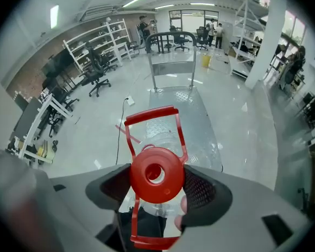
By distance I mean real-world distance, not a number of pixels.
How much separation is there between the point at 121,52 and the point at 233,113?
502.4 cm

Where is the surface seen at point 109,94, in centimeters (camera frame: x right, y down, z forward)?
(-104.0, -69.4, 159.4)

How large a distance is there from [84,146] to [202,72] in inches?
108.56

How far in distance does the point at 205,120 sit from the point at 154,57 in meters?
3.114

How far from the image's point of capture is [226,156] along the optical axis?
28.50 inches

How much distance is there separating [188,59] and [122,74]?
2.065m

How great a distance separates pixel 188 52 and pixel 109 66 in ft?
10.128

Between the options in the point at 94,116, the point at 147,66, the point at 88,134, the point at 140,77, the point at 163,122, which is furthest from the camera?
the point at 147,66

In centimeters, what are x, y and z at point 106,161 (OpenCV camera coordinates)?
(-62.2, 43.6, 87.3)

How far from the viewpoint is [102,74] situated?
1490 millimetres

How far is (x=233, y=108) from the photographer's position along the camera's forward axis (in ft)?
3.274

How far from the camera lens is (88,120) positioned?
129.7cm

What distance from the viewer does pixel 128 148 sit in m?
0.924

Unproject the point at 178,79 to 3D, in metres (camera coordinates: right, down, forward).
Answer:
(0.416, -0.929, 1.487)

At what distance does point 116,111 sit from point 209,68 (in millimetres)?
2460

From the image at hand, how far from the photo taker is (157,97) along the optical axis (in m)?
0.998

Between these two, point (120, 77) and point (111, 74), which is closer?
point (120, 77)

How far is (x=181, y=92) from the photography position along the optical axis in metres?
0.987

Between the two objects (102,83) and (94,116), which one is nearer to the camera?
(94,116)

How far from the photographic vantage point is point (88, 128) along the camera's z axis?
1.187m

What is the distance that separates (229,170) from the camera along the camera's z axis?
2.113ft

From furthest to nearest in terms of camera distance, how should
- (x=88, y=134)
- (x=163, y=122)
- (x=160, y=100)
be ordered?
(x=88, y=134), (x=160, y=100), (x=163, y=122)

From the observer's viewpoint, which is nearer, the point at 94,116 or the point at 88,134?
the point at 88,134
